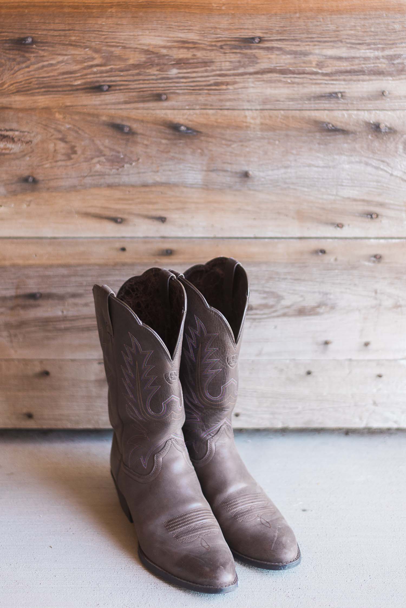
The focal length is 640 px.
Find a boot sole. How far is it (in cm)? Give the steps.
Location: (164, 572)
Opposite edges: (111, 475), (228, 592)
Span in pixels = sqrt((228 - 111)**2 + (592 - 475)**2) = 165 px
Real span ~ 15.7 cm
Distance from the camera = focal length * real span / span in pixels = 640 * 15.7 / 165 = 60.9 cm
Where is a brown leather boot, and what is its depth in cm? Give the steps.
Location: (156, 433)
Opposite edges: (129, 280), (187, 587)
Span in pixels = sqrt((187 - 129)**2 + (587 - 280)**2) = 312 px
Real span ~ 31.4 cm
Distance from the camera = focal length * real span / span in pixels = 640 * 31.4 / 312 = 64.4 cm
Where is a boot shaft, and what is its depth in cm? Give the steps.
Location: (143, 363)
Opposite edges: (143, 275), (144, 474)
Span in pixels = sqrt((144 - 143)**2 + (474 - 275)**2) = 199 px
Real span ~ 20.2 cm
Distance from the camera = focal length * real span / span in pixels = 640 * 20.2 / 199 = 65.0 cm
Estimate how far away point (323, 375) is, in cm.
83.2
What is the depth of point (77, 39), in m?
0.732
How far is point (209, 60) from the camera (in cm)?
73.9
